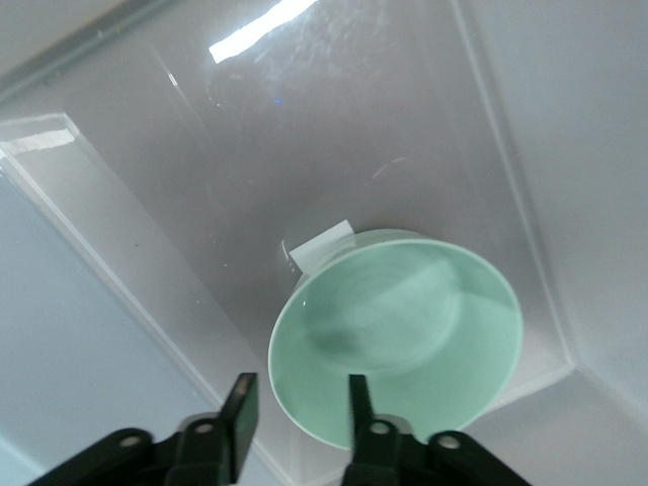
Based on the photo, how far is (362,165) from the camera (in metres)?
0.19

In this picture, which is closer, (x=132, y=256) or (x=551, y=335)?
(x=132, y=256)

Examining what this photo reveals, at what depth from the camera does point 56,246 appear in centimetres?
19.3

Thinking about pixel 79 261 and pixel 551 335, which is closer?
pixel 79 261

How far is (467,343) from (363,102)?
0.14 meters

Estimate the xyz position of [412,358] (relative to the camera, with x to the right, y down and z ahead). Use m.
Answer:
(0.050, 0.066, 0.231)

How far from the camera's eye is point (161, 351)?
22.5cm

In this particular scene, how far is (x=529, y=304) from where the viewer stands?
234 mm

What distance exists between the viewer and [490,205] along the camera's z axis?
204 mm

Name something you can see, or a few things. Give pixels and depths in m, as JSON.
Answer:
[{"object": "bowl", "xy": [405, 334], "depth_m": 0.227}]

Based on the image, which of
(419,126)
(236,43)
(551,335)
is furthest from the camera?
(551,335)

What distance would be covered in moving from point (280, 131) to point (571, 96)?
0.14 meters

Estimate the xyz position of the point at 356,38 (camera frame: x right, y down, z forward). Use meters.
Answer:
(0.013, -0.089, 0.167)

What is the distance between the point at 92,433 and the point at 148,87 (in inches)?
8.47

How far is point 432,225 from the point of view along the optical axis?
206 mm

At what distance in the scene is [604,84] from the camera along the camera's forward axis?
0.18 m

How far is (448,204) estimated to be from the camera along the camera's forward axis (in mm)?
202

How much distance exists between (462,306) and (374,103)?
0.12 metres
